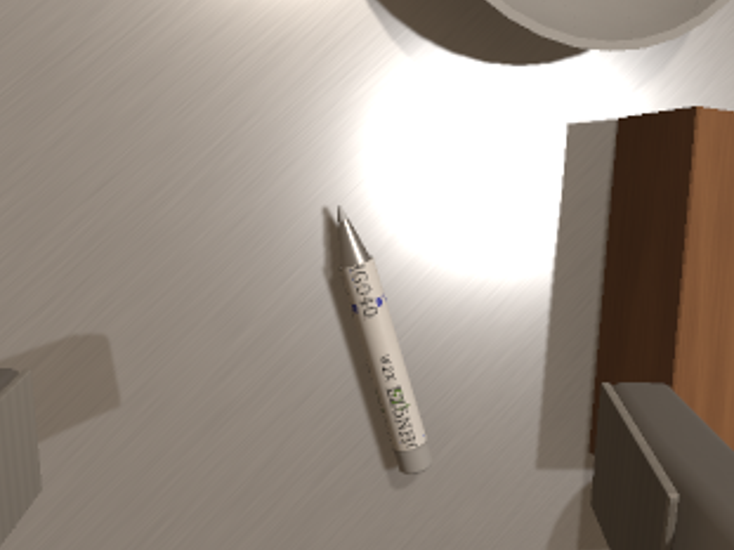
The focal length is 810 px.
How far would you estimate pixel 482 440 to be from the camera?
0.886 feet

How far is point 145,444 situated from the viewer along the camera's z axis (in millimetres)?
236

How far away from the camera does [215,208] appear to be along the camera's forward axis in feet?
0.774

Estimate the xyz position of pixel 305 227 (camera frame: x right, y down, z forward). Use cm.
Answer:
(-1.9, -1.4, 24.5)

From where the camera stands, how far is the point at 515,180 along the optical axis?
0.265m

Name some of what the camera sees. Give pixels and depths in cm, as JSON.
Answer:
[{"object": "marker", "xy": [383, 350], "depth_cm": 24.5}, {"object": "block", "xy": [704, 267], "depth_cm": 24.3}]

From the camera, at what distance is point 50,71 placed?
0.218 meters

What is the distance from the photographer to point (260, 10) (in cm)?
23.4

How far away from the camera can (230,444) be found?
0.244 meters

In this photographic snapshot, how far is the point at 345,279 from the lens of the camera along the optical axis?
242 mm
